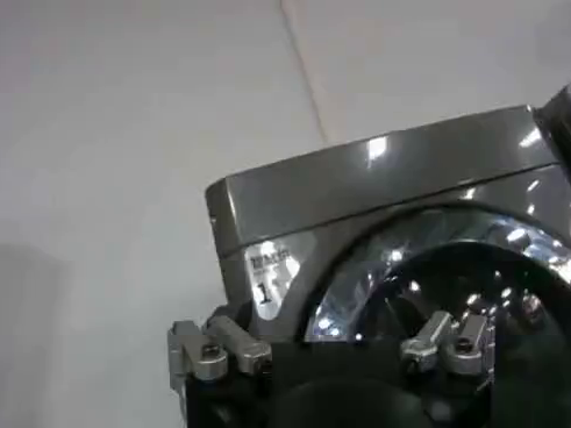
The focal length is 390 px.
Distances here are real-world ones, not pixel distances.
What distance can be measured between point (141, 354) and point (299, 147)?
90.7 centimetres

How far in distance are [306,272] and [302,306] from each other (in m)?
0.05

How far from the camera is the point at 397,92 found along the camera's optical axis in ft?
5.24

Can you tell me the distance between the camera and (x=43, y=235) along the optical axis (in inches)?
53.85

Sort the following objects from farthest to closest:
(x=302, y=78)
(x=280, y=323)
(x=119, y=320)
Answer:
(x=302, y=78) → (x=119, y=320) → (x=280, y=323)

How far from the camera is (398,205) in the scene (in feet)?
2.15

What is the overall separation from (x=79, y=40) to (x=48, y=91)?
273 mm

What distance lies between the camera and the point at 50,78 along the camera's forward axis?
160.3 cm

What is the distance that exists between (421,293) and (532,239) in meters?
0.21

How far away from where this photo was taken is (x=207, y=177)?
145.1 centimetres

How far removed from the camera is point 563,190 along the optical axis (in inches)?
26.40

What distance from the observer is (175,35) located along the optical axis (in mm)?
1691

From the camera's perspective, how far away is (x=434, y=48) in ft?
5.53

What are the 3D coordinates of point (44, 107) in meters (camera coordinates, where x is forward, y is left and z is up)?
(1.553, 0.933, 0.414)

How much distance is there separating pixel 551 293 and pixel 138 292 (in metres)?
1.16

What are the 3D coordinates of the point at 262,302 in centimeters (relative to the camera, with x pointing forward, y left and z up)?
(61.1, 3.6, -14.1)

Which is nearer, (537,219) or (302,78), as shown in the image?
(537,219)

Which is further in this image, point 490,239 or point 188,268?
point 188,268

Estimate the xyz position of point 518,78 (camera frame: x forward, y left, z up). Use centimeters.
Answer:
(163.2, -103.0, 60.0)

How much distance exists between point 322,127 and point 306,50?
0.39m

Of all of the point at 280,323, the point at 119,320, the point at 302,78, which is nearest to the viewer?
the point at 280,323

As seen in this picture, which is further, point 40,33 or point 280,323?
point 40,33

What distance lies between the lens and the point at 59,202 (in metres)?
1.41
